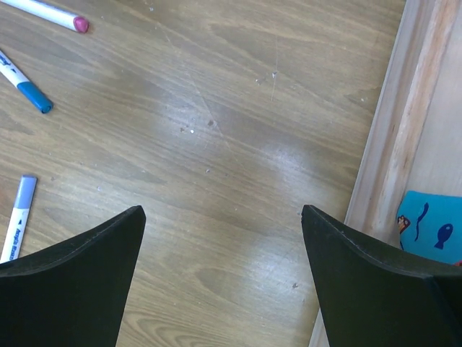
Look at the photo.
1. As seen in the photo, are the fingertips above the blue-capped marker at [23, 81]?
No.
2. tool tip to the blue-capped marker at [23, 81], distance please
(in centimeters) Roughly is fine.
About 23 centimeters.
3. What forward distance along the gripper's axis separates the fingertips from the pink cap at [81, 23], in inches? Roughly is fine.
About 7 inches.
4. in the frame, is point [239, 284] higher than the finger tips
No.
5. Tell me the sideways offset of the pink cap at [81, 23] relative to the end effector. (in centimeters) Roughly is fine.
Left by 13 centimeters.
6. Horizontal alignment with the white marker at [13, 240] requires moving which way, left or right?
Left.
